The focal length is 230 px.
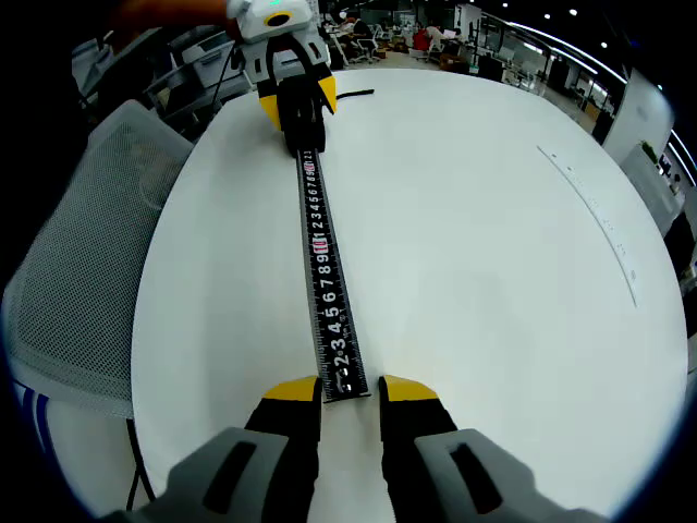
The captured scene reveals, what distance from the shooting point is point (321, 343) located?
126 millimetres

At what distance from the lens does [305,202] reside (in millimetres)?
183

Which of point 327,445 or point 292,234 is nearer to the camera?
point 327,445

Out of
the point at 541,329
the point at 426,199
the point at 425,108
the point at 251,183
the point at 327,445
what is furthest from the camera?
the point at 425,108

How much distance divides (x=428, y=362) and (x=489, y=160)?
0.796 ft

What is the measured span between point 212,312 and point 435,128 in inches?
13.09

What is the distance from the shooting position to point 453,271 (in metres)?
0.15

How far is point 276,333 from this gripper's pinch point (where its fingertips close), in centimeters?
6.0

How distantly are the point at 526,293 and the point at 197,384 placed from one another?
257 mm

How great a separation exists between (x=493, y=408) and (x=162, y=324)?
0.26m

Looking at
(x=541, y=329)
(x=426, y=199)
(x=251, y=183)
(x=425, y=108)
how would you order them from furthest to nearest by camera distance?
(x=425, y=108) > (x=251, y=183) > (x=426, y=199) > (x=541, y=329)

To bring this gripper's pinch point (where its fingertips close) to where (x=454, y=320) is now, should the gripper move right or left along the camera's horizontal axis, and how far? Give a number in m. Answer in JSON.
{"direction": "right", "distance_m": 0.064}

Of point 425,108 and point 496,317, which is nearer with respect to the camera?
point 496,317

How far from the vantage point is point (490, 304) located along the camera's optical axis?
0.14 m

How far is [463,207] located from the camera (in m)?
0.18

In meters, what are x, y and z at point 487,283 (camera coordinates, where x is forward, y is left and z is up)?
(0.149, -0.100, -0.010)

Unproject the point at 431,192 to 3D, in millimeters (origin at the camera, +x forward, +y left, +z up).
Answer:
(193, -73, 71)

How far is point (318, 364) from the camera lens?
0.428 feet

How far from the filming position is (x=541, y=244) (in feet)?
0.53

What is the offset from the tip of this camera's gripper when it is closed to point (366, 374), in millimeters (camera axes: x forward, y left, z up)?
(2, -5, 0)

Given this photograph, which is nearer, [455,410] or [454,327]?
[455,410]

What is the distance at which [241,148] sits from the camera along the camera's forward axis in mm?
263

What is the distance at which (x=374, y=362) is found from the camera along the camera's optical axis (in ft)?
0.43

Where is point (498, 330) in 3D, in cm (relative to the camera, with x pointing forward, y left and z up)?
(13.2, -10.1, -4.2)

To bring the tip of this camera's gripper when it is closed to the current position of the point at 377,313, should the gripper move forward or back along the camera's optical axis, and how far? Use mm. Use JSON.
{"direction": "forward", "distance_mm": 20}

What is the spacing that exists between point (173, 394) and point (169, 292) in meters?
0.09

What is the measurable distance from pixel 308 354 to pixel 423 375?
7.1 centimetres
